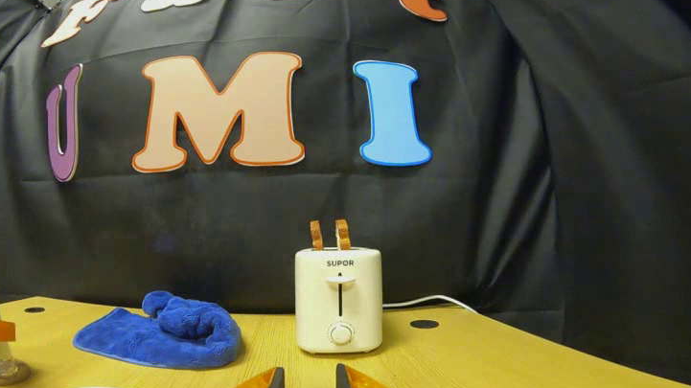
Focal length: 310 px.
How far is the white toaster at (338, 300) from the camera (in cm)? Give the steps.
Physical size: about 13.4 cm
Endpoints: (295, 300), (381, 300)
Size in pixels = 381 - 295 = 86 px
Depth = focal length * physical size / size in pixels = 310 * 13.4 / 86 = 48.3 cm
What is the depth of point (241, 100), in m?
0.66
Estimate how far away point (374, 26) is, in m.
0.67
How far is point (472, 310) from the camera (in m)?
0.65
